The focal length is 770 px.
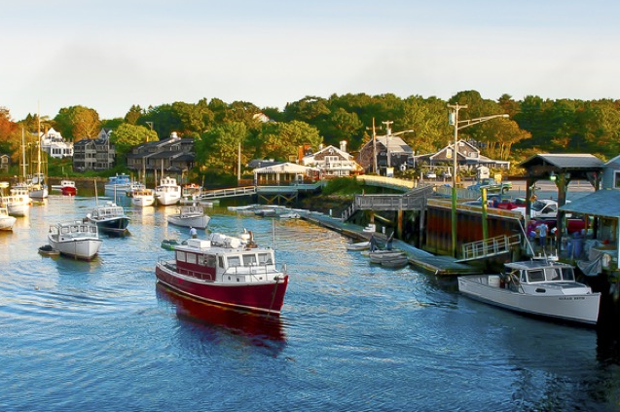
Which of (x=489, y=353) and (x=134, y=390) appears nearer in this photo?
(x=134, y=390)

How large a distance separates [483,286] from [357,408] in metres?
18.5

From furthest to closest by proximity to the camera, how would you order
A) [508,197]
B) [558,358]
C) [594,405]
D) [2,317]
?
[508,197] → [2,317] → [558,358] → [594,405]

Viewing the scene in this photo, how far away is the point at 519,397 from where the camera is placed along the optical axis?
28.1 meters

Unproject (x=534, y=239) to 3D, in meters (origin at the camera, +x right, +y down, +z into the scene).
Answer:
(14.10, 2.12, 49.77)

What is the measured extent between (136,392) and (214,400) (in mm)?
2969

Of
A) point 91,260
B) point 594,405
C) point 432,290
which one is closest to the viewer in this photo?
point 594,405

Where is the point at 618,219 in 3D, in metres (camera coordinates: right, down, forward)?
(15.28, 0.70, 39.67)

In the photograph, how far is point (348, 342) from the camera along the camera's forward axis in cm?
3515

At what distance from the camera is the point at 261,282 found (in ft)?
130

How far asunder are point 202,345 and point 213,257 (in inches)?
294

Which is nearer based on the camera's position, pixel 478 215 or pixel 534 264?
pixel 534 264

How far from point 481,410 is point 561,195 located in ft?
75.9

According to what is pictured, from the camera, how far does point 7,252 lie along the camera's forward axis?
6158 centimetres

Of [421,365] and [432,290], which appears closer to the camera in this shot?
[421,365]

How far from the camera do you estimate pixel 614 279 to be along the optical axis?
39.6 m

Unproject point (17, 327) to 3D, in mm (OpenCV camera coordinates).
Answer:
(-14454, 6018, 36734)

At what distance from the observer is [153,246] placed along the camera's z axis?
67.4m

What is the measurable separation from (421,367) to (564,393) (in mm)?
5381

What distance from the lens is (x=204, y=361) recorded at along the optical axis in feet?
105

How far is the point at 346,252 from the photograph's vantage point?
2481 inches

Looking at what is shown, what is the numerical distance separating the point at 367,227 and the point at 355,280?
76.5 ft

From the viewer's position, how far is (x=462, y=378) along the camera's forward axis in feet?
98.8
